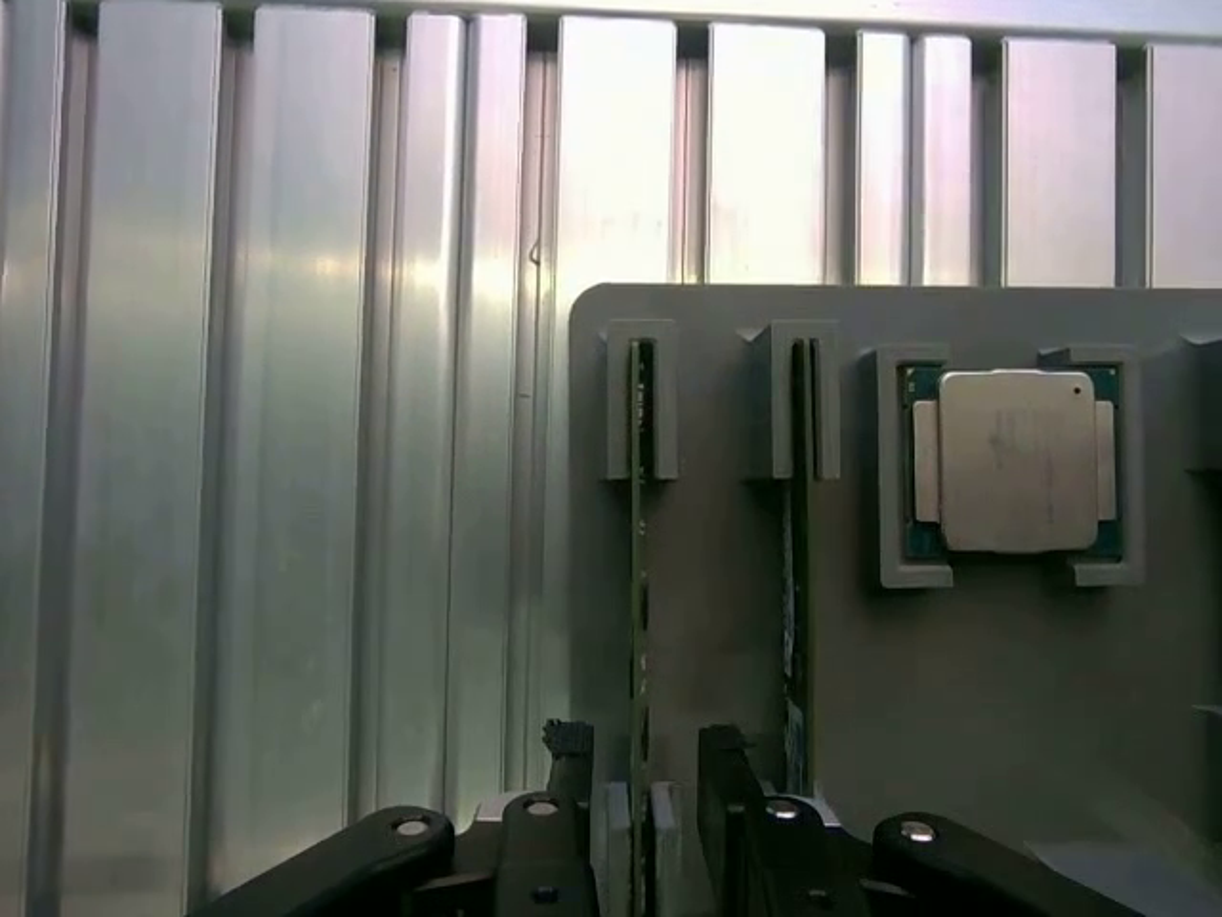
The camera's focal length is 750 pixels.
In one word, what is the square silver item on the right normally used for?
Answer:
Computing
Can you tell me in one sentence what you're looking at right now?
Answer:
My black gripper is positioned around a thin upright circuit board in a grey holder, with a second board and a silver processor chip beside it, all on a ridged metal surface.
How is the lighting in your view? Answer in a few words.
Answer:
Bright glare at the top, darker below
Tell me the distance from the viewpoint to the square silver processor chip at pixel (1014, 461). Give it in inches. Return JSON.
Answer:
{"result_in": 7}
